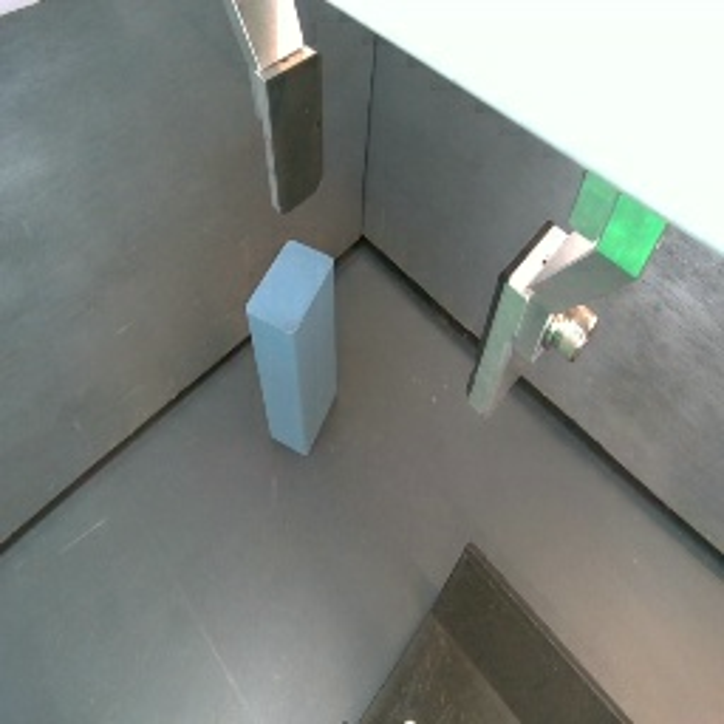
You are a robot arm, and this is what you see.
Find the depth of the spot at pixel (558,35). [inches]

About 2.6 in.

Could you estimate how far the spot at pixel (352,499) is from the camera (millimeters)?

About 301 mm.

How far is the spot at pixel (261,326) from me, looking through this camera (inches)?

About 9.6 in.

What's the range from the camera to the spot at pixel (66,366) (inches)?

About 11.5 in.

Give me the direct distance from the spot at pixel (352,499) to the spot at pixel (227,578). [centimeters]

About 8.8 cm.

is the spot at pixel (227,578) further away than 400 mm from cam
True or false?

False.

